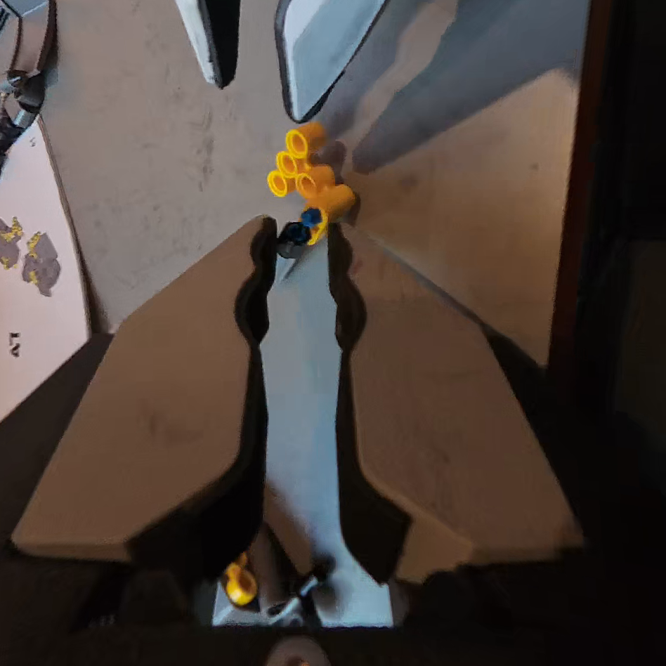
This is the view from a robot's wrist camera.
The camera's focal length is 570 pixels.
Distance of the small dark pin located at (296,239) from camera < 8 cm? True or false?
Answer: False.
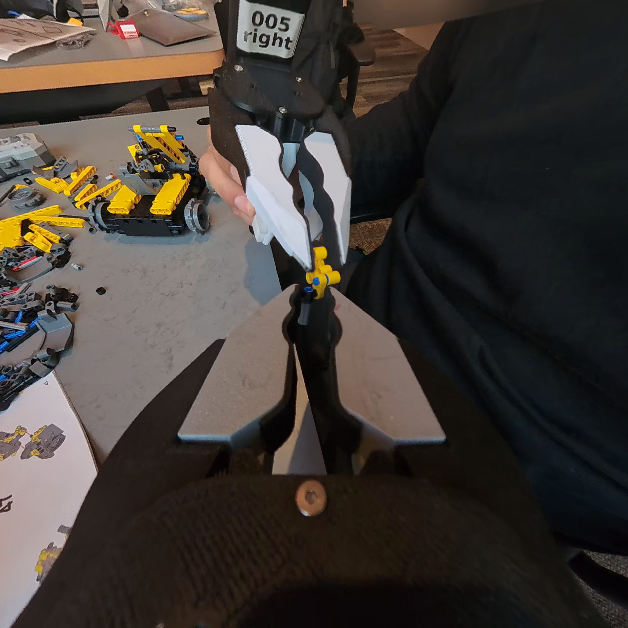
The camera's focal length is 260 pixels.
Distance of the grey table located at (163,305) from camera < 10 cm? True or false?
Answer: False.
